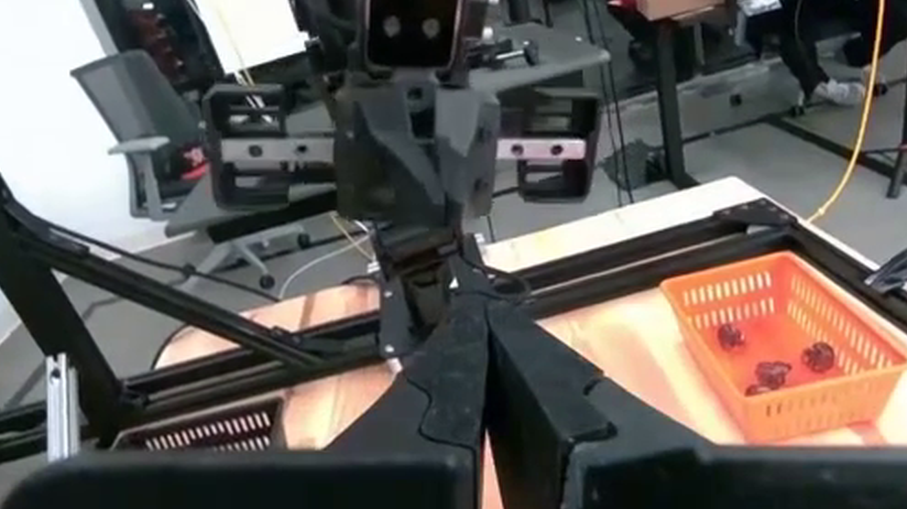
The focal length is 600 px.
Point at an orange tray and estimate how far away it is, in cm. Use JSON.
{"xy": [764, 295], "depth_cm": 51.1}
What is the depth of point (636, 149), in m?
2.846
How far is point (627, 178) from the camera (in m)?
2.712
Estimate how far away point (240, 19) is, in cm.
294.1
